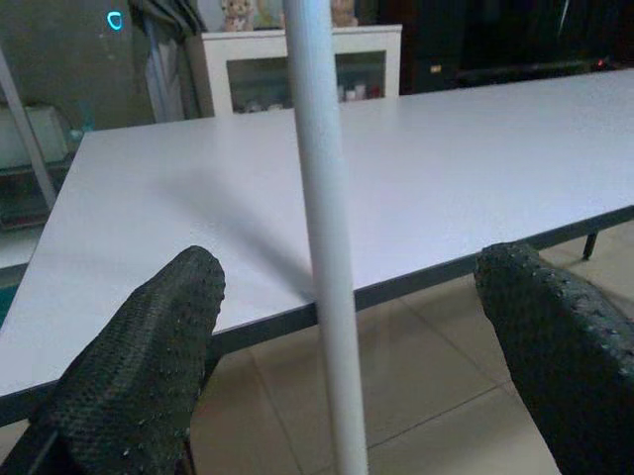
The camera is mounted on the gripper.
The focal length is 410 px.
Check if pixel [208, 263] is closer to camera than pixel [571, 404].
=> No
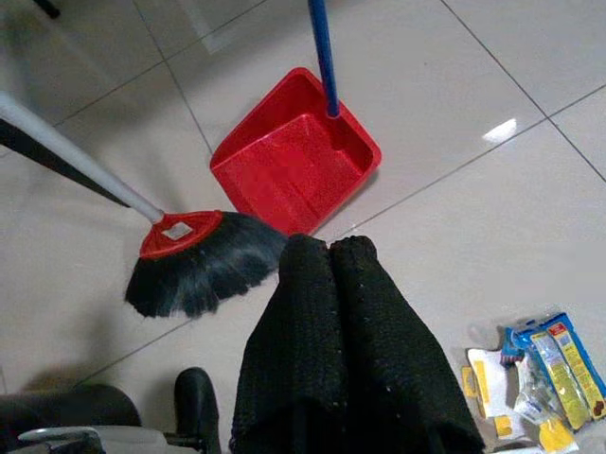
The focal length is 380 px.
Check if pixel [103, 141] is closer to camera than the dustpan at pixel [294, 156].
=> No
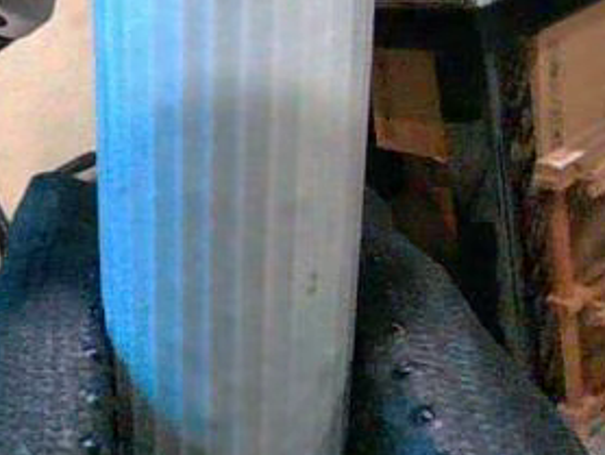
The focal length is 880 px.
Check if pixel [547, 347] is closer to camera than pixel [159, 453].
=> No
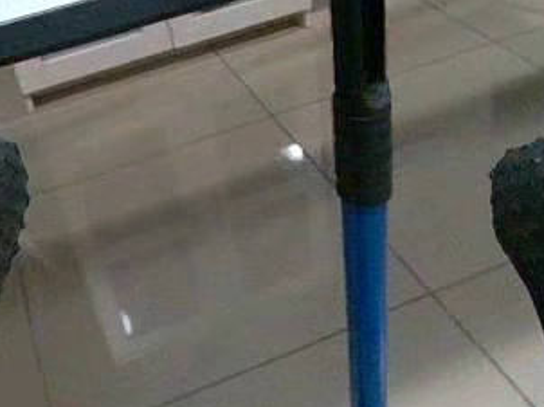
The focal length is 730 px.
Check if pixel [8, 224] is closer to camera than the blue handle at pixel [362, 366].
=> Yes
